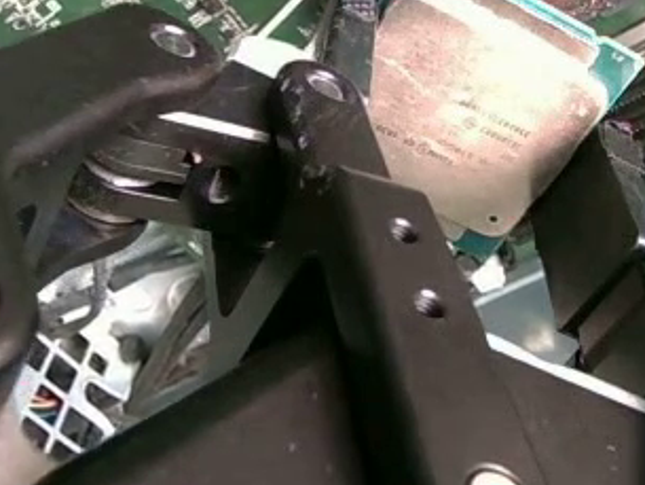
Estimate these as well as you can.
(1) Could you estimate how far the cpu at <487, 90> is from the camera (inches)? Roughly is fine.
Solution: Looks like 6in.
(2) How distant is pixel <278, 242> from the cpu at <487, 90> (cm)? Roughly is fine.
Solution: Around 5cm, point to point.
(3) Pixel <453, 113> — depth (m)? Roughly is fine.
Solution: It's roughly 0.14m from the lens.
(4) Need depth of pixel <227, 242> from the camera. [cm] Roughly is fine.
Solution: 12cm from the camera.
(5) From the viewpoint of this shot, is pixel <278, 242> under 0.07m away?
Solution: no
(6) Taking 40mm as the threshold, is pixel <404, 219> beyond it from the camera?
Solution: yes
